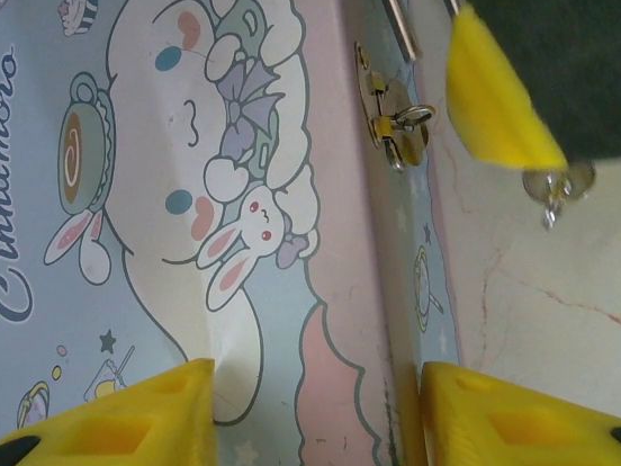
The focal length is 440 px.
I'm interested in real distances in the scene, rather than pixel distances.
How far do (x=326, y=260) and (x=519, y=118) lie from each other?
1.58 inches

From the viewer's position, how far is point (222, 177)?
89 millimetres

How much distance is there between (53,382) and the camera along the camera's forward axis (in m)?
0.115

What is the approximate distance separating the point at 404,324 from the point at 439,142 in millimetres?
76

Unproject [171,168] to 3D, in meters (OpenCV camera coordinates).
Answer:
(-0.030, -0.014, 0.095)

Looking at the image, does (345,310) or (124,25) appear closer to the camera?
(345,310)

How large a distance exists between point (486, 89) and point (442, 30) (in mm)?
76

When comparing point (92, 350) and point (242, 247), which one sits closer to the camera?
point (242, 247)

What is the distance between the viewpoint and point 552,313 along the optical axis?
124 millimetres

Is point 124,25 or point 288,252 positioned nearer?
point 288,252

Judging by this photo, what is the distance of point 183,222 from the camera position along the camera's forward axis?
0.094 metres

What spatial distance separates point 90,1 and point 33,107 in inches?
1.29

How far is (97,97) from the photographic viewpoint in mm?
106

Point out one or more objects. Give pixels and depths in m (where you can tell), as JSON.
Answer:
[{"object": "cartoon box", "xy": [183, 178], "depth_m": 0.094}, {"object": "shackle rods", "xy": [393, 7]}]

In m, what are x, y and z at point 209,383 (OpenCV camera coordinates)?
(-0.019, 0.028, 0.083)

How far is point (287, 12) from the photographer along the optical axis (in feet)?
0.269

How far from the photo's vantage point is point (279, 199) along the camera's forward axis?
0.270 feet

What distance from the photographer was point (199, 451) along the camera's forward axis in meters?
0.073
